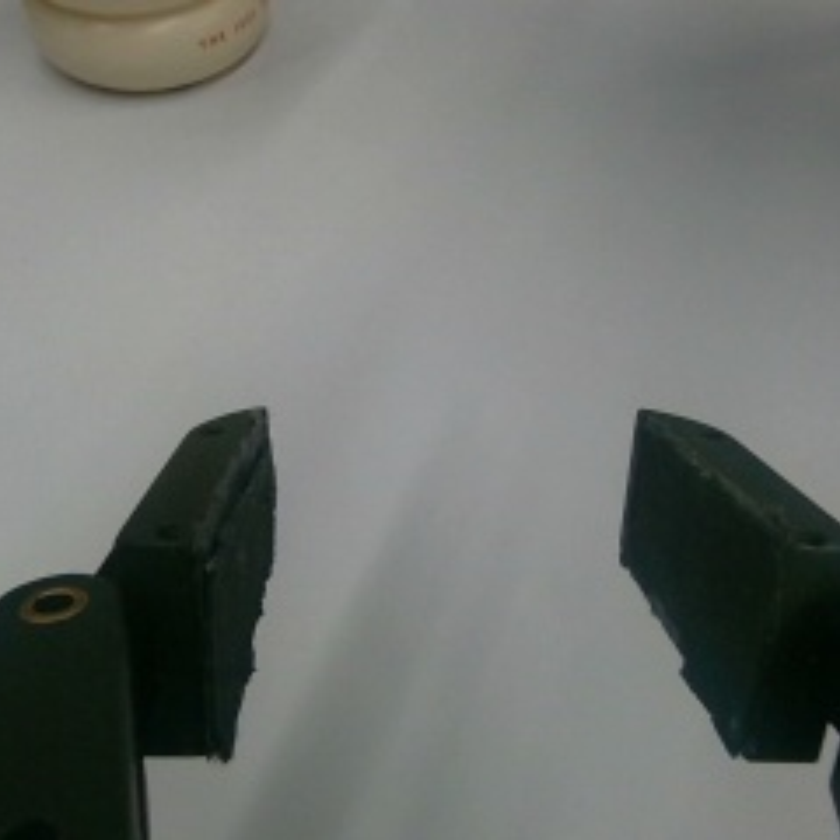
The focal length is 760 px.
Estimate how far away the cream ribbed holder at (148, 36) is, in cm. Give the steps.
True span ≈ 8.8 cm
Edge pixels: (36, 47), (257, 47)
Span in the image = 257 - 36 = 221 px
Depth = focal length · true span / span in the image = 760 · 8.8 / 221 = 30.3 cm
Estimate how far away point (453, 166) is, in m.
0.29
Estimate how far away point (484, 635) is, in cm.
19.2
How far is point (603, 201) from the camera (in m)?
0.28
